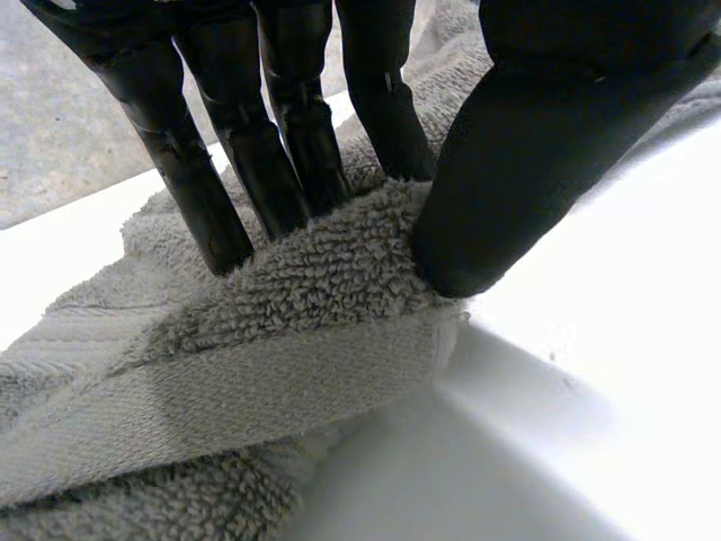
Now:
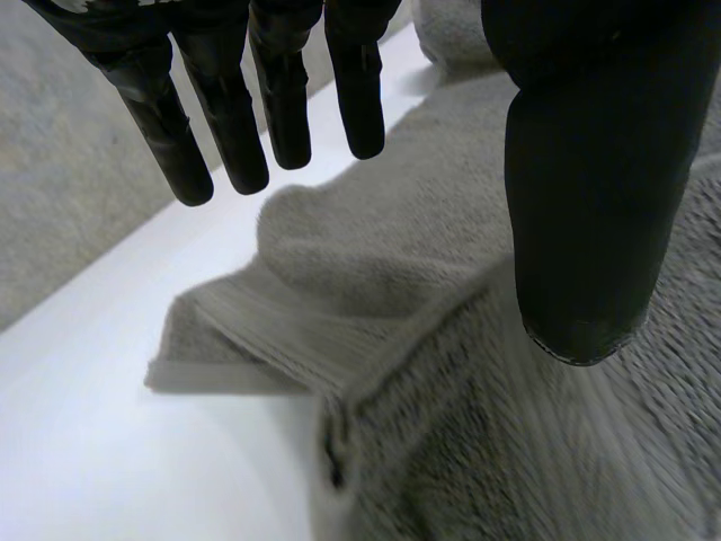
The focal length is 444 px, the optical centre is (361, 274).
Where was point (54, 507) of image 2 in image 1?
out of view
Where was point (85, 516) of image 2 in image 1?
out of view
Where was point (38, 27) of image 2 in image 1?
out of view
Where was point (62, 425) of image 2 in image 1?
out of view
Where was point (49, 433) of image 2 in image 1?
out of view
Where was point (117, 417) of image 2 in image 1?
out of view
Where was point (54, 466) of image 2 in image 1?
out of view
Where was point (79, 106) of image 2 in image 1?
out of view
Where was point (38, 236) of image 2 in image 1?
out of view
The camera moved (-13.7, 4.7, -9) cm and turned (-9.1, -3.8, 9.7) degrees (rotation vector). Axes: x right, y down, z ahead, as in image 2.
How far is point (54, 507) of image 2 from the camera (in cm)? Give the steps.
In image 1: out of view, so can't triangulate
Depth ≈ 27.3 cm
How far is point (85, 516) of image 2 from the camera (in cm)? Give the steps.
In image 1: out of view, so can't triangulate
Depth ≈ 25.6 cm
